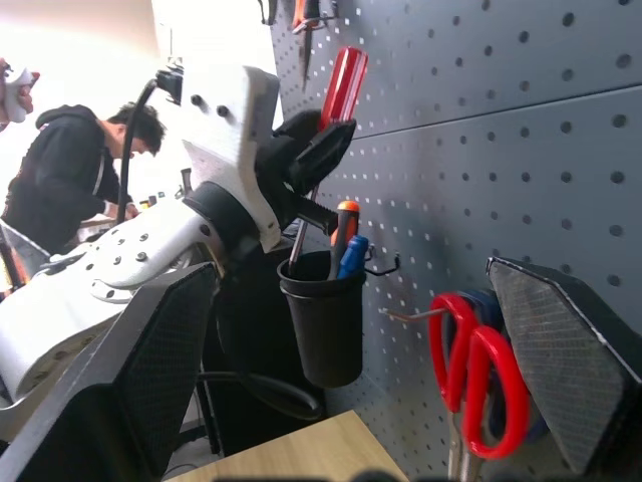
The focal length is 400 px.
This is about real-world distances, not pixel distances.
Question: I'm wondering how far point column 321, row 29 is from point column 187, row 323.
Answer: 15 inches

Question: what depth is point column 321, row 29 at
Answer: 16 inches

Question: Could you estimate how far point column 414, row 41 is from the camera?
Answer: 11 inches

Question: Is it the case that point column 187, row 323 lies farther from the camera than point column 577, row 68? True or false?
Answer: false

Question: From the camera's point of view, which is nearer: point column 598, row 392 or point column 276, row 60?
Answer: point column 598, row 392

